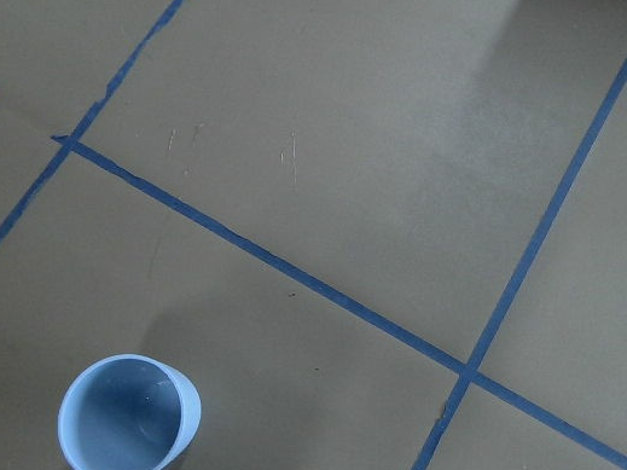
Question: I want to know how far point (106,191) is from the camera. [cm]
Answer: Approx. 49.5 centimetres.

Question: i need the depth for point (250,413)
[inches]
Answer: Approx. 17.5 inches.

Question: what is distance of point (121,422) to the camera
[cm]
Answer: Approx. 43.0 centimetres.

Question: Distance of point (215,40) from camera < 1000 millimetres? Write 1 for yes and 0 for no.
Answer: 1

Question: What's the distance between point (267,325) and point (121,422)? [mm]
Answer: Approx. 132 millimetres.

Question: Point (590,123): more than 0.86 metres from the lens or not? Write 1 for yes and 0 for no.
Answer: 0

